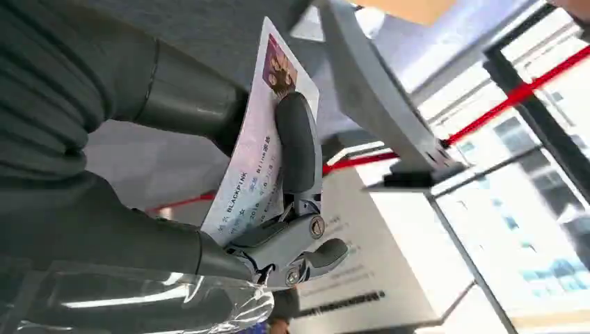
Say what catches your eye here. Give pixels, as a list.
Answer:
- card [254, 167]
- white slanted kiosk stand [379, 97]

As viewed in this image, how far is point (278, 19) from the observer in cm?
139.9

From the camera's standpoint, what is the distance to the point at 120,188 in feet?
6.928

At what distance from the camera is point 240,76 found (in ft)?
5.459
